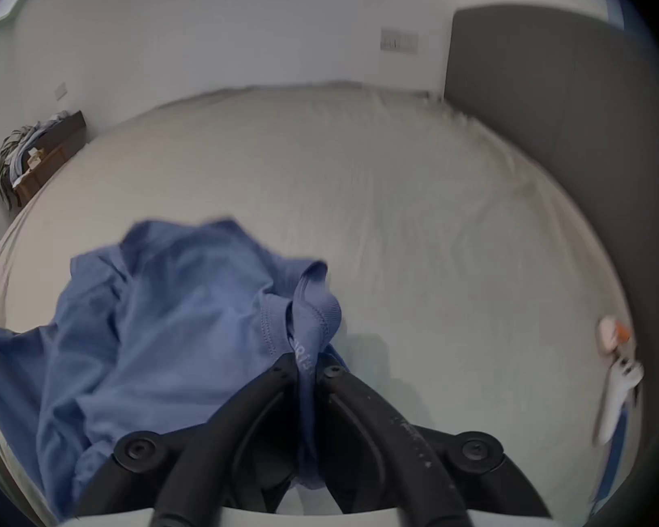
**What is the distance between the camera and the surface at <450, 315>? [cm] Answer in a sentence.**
In this image, the depth of the surface at <450, 315> is roughly 18.9 cm.

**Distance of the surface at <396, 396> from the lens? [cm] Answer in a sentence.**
The depth of the surface at <396, 396> is 14.9 cm.

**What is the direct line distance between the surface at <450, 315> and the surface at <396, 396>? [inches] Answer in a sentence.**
The distance of the surface at <450, 315> from the surface at <396, 396> is about 3.5 in.

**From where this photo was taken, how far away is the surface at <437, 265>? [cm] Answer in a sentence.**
From the viewpoint of this photo, the surface at <437, 265> is 22.2 cm away.

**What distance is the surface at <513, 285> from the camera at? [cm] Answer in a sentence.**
Along the camera's viewing axis, the surface at <513, 285> is 20.7 cm out.

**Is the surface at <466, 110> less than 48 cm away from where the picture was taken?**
No

